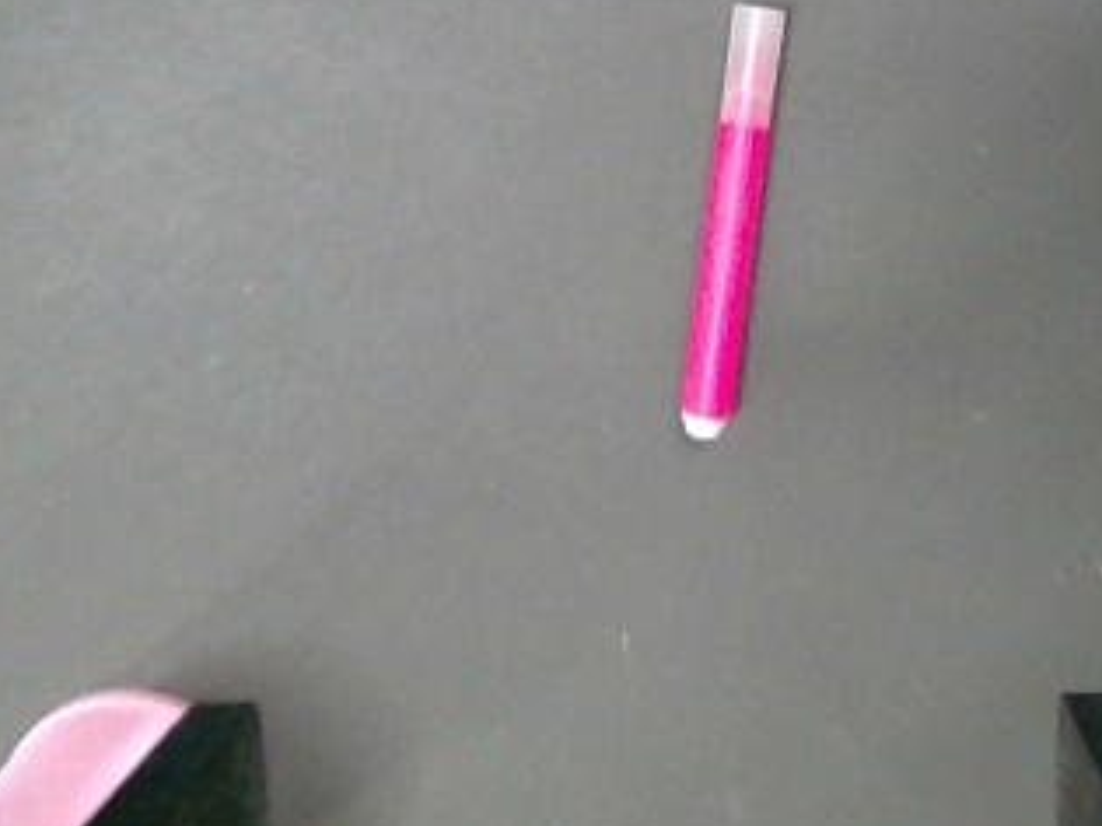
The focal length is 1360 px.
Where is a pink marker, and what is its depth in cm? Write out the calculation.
Position in the image: (753, 47)
Endpoints: (703, 440), (760, 10)
Apparent span = √((760 − 703)² + (440 − 10)²) = 434 px
Actual span ≈ 13.4 cm
Depth = focal length × actual span / apparent span = 1360 × 13.4 / 434 = 42.0 cm
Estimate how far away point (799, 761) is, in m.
0.460
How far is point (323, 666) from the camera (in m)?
0.446
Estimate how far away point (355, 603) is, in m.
0.442
